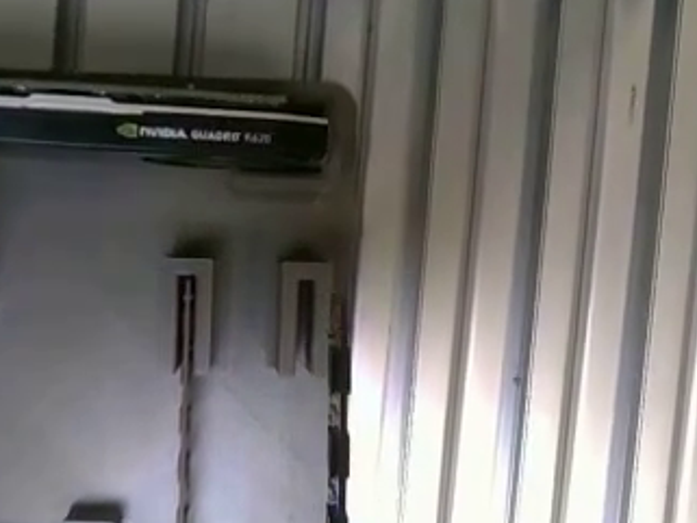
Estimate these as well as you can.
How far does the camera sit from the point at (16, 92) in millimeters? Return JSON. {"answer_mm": 198}
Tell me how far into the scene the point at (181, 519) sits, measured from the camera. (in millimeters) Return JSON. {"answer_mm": 271}
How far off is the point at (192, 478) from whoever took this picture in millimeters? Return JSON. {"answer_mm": 275}
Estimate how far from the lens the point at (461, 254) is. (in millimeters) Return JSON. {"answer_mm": 291}
